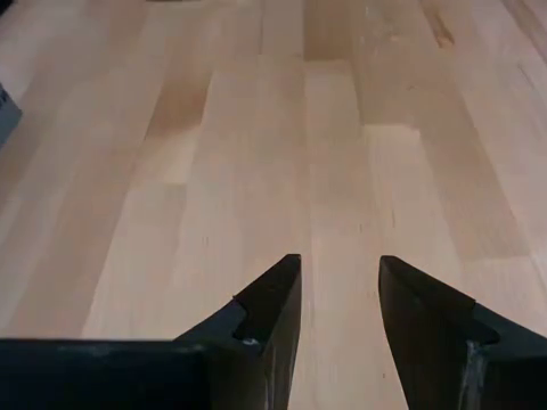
If I drew a straight line from the surface at (128, 84) to the surface at (133, 88), how long would it be?
A) 0.4 inches
B) 0.8 inches
Answer:
A
If I drew a straight line from the surface at (290, 40) to the surface at (6, 296), how long would it be?
A) 24.8 inches
B) 13.4 inches
C) 45.8 inches
Answer:
B
If I drew a straight line from the surface at (252, 219) to the surface at (376, 292), how long would it be?
A) 1.8 inches
B) 3.9 inches
Answer:
B
